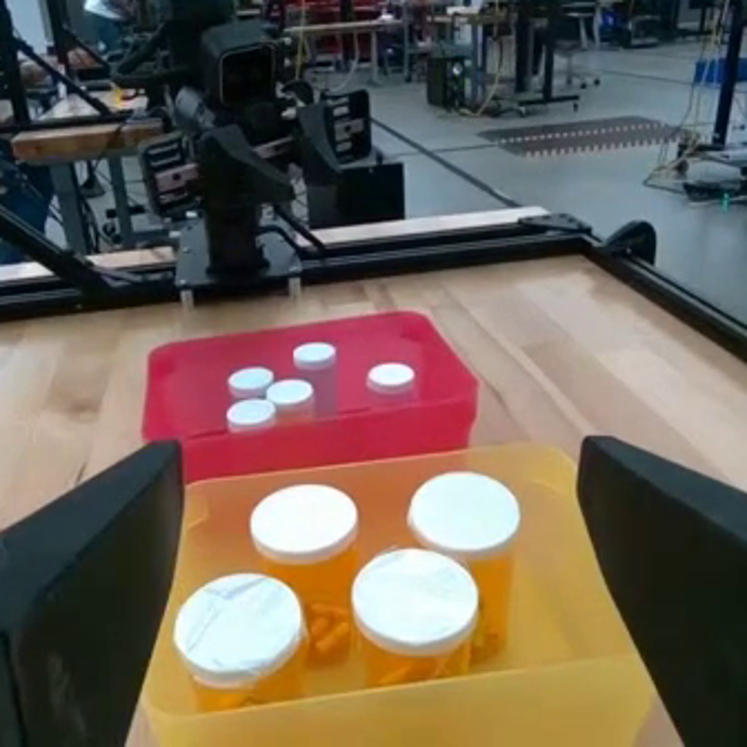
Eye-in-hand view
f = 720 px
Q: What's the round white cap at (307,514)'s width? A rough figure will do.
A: Around 5 centimetres.
